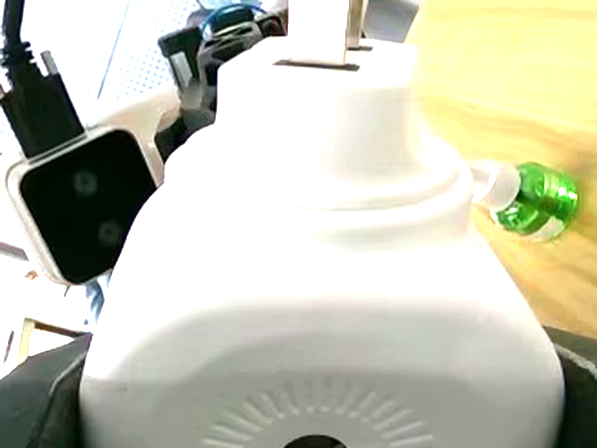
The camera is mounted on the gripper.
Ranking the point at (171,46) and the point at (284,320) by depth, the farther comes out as the point at (171,46).
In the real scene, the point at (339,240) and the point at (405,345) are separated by 1.3 centimeters, point to point.
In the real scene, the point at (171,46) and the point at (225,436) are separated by 21.4 centimeters, point to point.
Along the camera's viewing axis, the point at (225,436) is 7.9 centimeters out.
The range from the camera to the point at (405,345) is 7.5 centimeters.
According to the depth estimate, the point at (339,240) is 7.6 centimeters from the camera.
